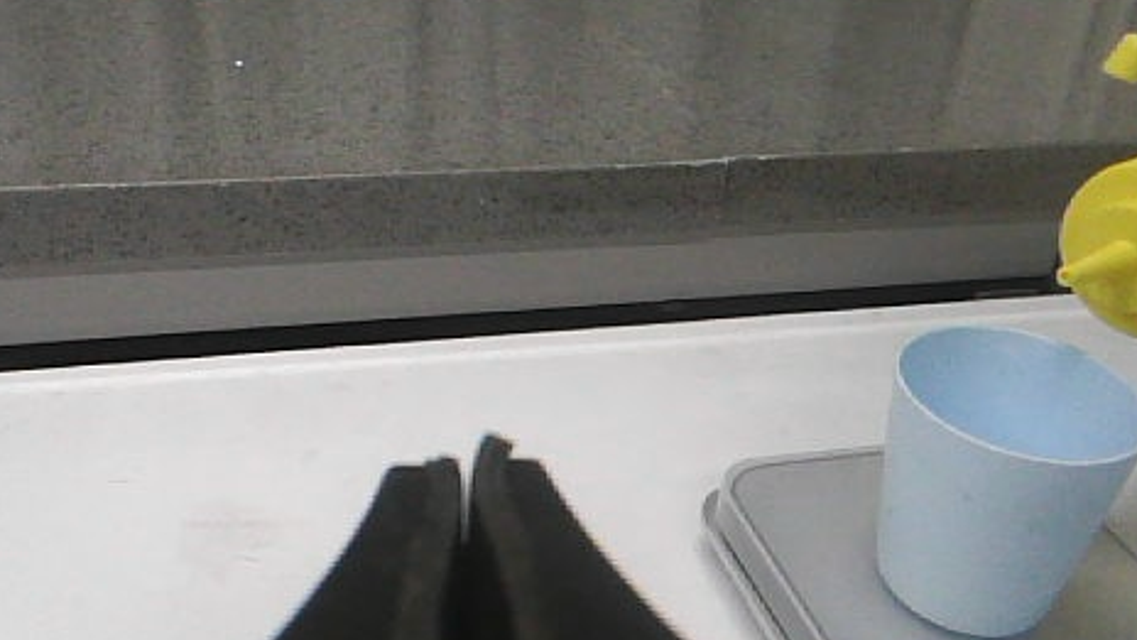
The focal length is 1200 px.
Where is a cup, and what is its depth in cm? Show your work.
Pixel: (954, 550)
Edge pixels: (979, 633), (1035, 334)
Apparent span = sqrt((1035 - 979)^2 + (633 - 334)^2) = 304 px
Actual span ≈ 9.9 cm
Distance = focal length * actual span / apparent span = 1200 * 9.9 / 304 = 39.1 cm
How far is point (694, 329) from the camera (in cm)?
63.4
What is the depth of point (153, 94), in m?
0.633
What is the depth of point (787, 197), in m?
0.608
